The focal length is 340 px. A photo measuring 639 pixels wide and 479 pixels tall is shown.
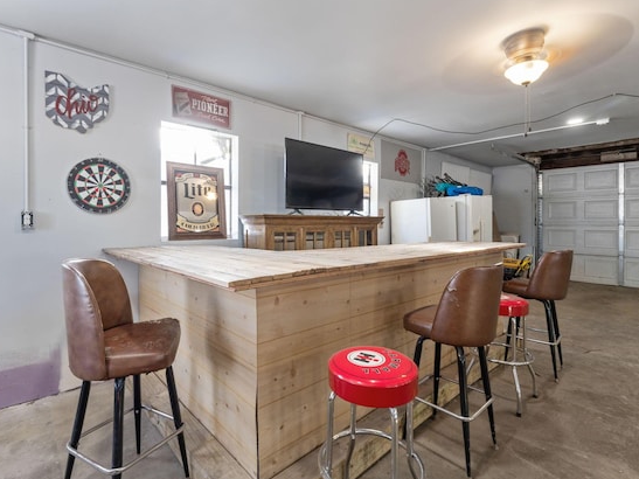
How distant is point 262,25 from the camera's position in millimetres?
2395

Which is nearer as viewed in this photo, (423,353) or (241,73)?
(423,353)

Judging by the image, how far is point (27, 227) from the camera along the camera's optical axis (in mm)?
2322

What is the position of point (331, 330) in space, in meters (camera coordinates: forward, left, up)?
(1.73, -0.05, -0.46)

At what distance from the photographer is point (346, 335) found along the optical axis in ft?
5.99

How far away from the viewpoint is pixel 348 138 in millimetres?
4831

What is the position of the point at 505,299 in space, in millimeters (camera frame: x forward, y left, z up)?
(2478, -1314, -430)

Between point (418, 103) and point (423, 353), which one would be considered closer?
point (423, 353)

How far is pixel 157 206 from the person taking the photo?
2983 millimetres

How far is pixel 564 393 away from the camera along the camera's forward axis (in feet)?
8.38

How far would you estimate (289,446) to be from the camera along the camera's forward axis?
1.53 metres

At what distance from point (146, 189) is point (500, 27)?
306 centimetres

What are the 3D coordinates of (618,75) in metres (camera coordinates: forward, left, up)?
(3.40, -2.85, 1.57)

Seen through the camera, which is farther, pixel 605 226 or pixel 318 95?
pixel 605 226

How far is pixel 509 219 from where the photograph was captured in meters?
8.14

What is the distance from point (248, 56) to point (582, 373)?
383 centimetres

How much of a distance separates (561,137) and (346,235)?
447 cm

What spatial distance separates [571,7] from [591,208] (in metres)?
6.18

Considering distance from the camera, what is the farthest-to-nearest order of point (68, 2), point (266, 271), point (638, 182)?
point (638, 182) > point (68, 2) > point (266, 271)

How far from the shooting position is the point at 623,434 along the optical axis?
208cm

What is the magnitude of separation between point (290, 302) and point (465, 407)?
3.36 ft

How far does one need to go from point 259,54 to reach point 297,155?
1221 millimetres

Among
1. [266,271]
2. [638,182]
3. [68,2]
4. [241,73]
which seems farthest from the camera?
[638,182]
